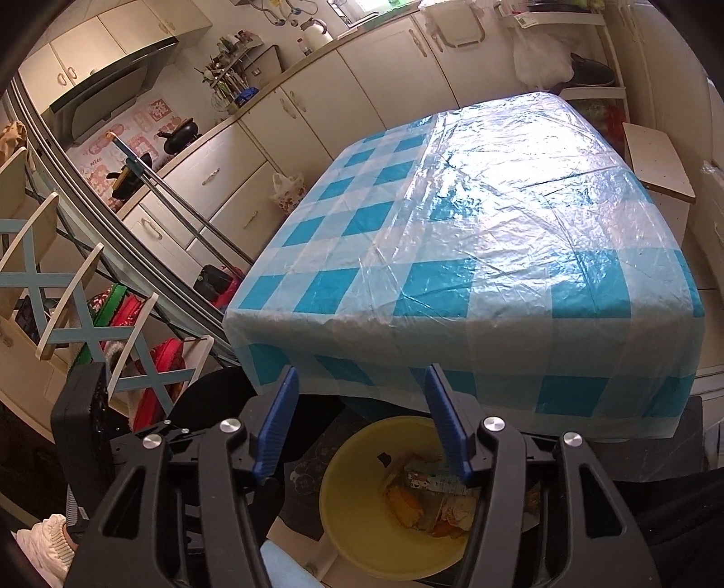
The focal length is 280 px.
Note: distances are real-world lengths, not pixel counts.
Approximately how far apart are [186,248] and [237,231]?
1.020 ft

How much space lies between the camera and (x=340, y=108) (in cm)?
110.1

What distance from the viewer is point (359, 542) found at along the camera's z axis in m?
0.277

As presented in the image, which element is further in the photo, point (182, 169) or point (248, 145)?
point (248, 145)

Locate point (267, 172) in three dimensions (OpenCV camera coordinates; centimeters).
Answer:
(-56.5, -78.3, 146.5)

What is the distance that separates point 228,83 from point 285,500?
2321 mm

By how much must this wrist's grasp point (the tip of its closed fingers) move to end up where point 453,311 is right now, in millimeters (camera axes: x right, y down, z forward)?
(60, -31, 50)

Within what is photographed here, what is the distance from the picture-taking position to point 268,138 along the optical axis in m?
1.340

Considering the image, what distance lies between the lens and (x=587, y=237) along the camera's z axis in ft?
0.493

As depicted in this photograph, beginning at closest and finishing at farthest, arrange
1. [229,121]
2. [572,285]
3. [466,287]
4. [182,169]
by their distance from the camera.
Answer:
[572,285]
[466,287]
[182,169]
[229,121]

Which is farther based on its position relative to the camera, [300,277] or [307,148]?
[307,148]

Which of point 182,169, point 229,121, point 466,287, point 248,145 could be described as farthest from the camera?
point 248,145

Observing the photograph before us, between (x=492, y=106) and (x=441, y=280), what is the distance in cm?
42.3

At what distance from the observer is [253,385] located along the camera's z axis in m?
0.343

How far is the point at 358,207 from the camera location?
354mm

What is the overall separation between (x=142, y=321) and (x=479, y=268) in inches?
22.02

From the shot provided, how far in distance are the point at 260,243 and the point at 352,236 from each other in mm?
1292

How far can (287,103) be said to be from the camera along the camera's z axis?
1126 mm

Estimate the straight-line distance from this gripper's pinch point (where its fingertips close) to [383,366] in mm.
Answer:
119

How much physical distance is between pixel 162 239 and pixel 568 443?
1.350 meters

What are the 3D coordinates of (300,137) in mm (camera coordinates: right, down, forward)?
(-333, -903, 1297)

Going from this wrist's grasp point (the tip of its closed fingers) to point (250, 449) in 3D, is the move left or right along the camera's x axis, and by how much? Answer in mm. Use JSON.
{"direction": "left", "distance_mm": 34}

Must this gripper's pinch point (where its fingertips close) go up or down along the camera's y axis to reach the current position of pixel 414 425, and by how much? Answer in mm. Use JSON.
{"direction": "down", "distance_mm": 117}

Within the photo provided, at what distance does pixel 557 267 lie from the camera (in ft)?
0.504

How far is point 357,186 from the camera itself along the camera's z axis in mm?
401

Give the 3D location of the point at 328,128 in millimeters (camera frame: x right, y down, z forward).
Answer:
(-172, -896, 1217)

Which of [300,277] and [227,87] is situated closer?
[300,277]
